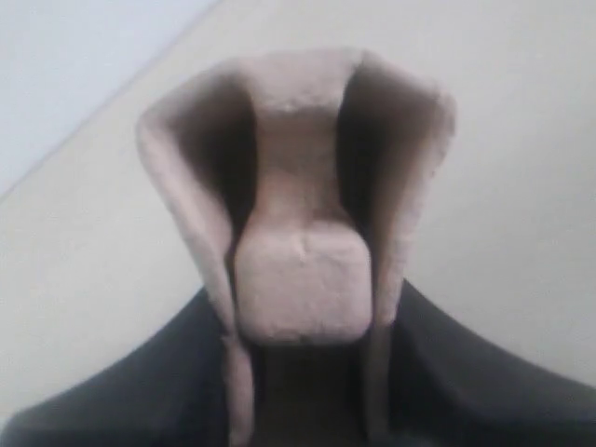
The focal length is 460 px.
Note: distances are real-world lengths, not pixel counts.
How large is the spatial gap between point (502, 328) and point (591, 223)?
81mm

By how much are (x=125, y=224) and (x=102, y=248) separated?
0.034 metres

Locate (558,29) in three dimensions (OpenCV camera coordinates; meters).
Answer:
(0.168, -0.111, 0.296)

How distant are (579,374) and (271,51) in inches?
12.52

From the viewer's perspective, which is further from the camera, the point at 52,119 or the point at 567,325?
the point at 52,119

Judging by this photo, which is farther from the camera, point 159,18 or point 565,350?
point 159,18

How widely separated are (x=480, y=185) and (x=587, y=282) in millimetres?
82

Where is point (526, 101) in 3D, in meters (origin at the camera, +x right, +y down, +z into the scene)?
(0.148, -0.066, 0.298)

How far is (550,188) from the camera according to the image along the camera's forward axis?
0.284 meters

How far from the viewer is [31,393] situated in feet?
1.480

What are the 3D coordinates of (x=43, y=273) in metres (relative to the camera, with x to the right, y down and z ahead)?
(-0.258, 0.072, 0.473)

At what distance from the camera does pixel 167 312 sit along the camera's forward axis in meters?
0.397

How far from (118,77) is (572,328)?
0.425m

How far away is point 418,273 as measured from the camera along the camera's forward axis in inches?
12.17

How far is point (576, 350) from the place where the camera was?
0.869 feet

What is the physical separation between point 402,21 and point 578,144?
0.492 ft

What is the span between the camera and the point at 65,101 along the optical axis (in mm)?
444

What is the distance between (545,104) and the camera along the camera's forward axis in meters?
0.293

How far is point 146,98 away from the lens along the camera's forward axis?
44.9 cm

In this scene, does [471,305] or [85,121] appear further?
[85,121]

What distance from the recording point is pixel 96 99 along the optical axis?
460mm
